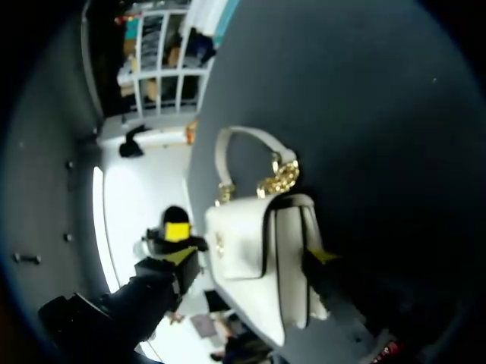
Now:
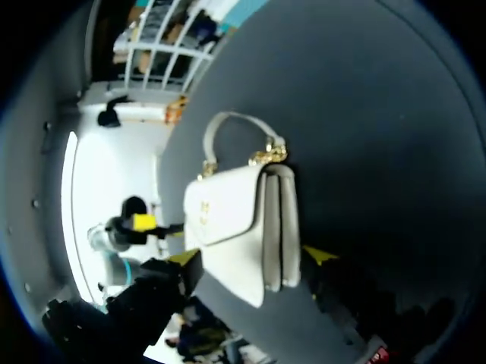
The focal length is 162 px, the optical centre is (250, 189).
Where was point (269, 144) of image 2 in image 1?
[275, 161]
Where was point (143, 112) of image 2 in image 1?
[163, 138]
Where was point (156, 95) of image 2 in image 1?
[172, 119]
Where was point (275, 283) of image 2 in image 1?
[300, 320]
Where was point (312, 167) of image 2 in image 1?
[334, 181]
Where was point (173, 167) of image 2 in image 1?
[198, 189]
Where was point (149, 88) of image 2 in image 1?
[164, 114]
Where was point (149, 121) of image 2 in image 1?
[171, 145]
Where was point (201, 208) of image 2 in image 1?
[217, 241]
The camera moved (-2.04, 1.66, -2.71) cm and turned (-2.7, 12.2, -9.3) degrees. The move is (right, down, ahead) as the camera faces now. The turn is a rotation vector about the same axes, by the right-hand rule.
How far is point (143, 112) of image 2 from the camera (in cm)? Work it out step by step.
In image 1: (163, 138)
Lens distortion: too large to triangulate
Estimated depth: about 244.6 cm
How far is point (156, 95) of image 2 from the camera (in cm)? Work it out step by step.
In image 1: (172, 119)
Lens distortion: too large to triangulate
Estimated depth: about 267.8 cm
